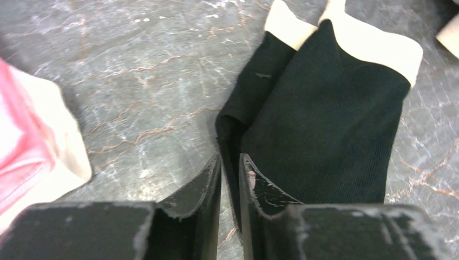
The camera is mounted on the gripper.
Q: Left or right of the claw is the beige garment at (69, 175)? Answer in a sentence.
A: That's left.
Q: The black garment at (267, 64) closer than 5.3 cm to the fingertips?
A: no
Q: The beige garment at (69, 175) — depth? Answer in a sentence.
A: That's 15.5 cm.
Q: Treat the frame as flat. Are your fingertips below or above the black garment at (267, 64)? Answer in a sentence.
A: The fingertips appear below the black garment at (267, 64) in the frame.
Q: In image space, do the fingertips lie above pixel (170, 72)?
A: No.
